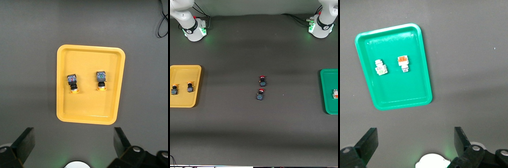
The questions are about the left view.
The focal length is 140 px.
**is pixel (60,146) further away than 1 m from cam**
nope

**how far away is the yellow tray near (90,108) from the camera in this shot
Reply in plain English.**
The yellow tray near (90,108) is at a depth of 0.614 m.

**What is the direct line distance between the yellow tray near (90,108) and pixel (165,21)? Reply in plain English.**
Measured in 3D, the distance from the yellow tray near (90,108) to pixel (165,21) is 0.455 m.

